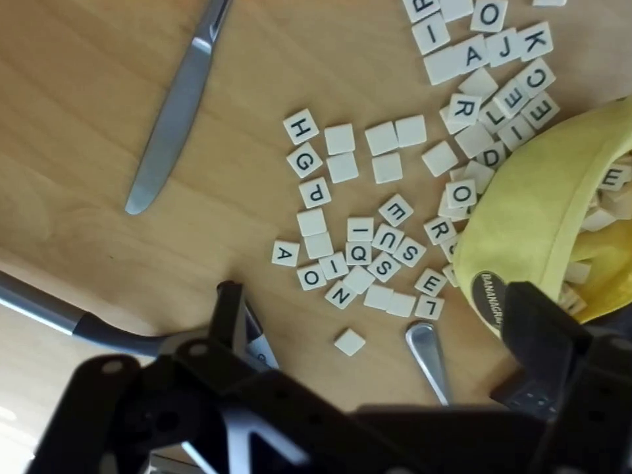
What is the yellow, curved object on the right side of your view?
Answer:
A banana-shaped pouch
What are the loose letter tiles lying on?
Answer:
A wooden table
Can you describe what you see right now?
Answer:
I see a wooden table with scattered white letter tiles, a yellow pouch holding more tiles, and some metal cutlery, with dark gripper parts at the bottom of the view.
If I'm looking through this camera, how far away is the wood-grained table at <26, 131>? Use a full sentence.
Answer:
Seen from the camera, the wood-grained table at <26, 131> lies at a depth of 0.329 metres.
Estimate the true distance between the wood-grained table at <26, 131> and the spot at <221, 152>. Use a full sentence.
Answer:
As the crow flies, the wood-grained table at <26, 131> to the spot at <221, 152> is 0.139 metres.
